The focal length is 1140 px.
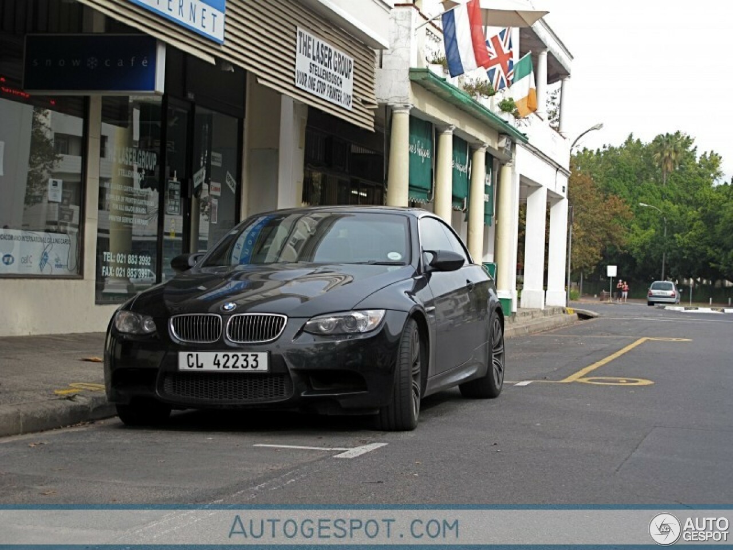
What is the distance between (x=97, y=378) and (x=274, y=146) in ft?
32.6

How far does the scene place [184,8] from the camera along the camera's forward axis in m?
12.3

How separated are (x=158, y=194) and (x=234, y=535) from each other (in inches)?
474

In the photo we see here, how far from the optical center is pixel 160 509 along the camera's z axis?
5156 mm

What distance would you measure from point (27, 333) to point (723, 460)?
8.88m

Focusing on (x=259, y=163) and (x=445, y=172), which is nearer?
(x=259, y=163)

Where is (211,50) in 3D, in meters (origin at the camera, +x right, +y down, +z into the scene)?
(-1.78, -2.58, 13.07)

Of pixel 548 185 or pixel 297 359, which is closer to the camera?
pixel 297 359

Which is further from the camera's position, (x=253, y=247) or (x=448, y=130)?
(x=448, y=130)

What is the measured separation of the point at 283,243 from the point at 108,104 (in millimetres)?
7007

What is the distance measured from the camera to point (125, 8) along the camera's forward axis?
36.6 feet

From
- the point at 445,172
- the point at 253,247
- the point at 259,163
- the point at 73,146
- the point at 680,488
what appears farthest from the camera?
the point at 445,172

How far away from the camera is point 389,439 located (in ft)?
24.4

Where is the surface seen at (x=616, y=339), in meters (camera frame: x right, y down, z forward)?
(4.81, 1.24, 21.94)

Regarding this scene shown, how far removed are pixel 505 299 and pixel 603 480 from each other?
21.0 m

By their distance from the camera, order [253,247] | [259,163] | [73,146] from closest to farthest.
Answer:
[253,247] → [73,146] → [259,163]

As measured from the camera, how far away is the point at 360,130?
977 inches

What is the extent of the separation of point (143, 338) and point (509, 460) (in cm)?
256

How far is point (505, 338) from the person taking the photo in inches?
882

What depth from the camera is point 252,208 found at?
1944 cm

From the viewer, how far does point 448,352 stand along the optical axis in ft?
29.1

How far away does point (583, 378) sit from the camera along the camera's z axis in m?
12.6

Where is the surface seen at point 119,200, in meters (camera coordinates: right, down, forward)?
(-3.30, -0.99, 15.28)
